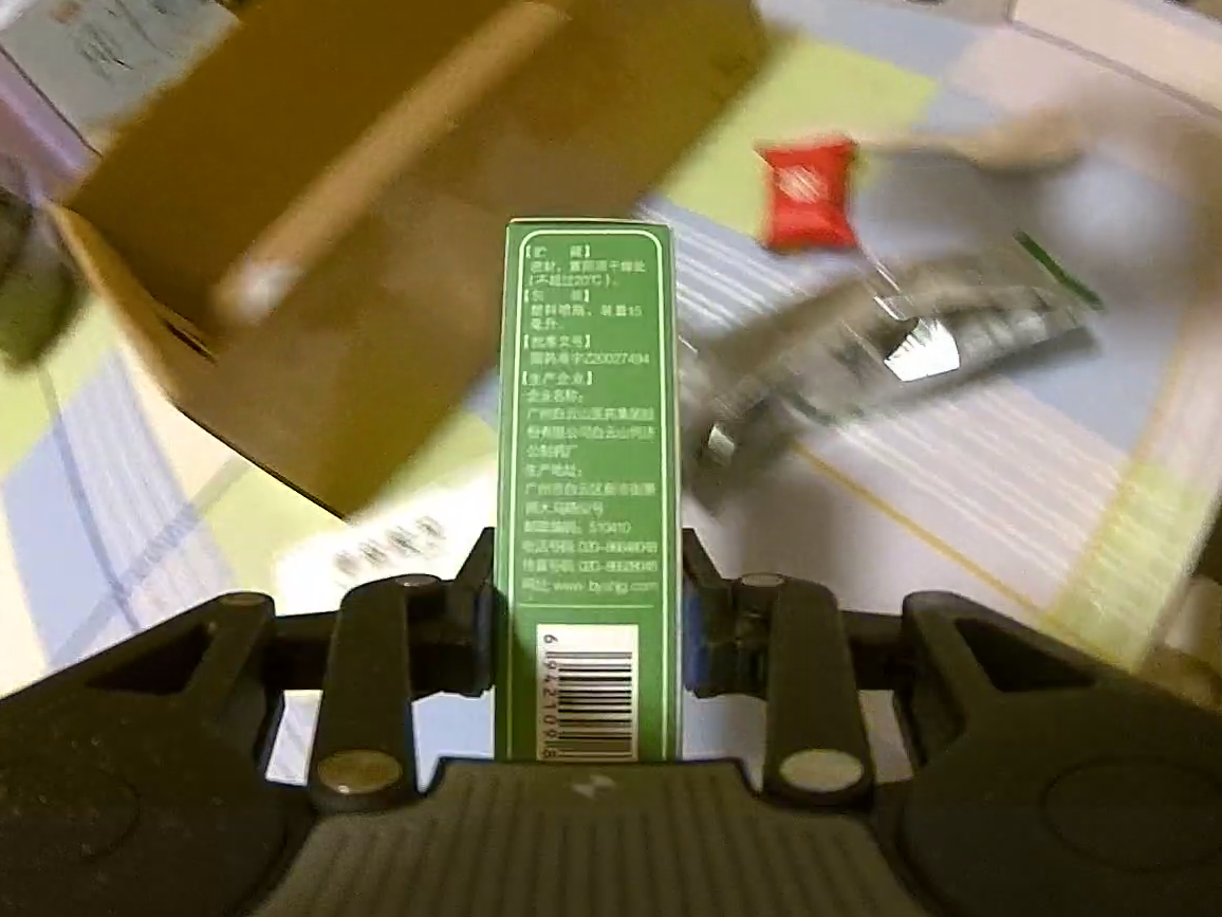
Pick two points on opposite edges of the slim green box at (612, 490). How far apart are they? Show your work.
Physical size ≈ 2.9 cm
Endpoints: (496, 490), (679, 491)
Size in the image = √((679 - 496)² + (491 - 490)²) = 183 px
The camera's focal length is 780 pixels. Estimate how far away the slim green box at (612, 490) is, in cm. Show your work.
Depth = focal length × physical size / size in the image = 780 × 2.9 / 183 = 12.4 cm
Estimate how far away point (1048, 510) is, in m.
0.258
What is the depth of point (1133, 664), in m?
0.217
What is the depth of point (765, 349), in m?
0.265
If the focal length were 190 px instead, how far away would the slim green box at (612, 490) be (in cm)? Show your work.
Depth = focal length × physical size / size in the image = 190 × 2.9 / 183 = 3.0 cm
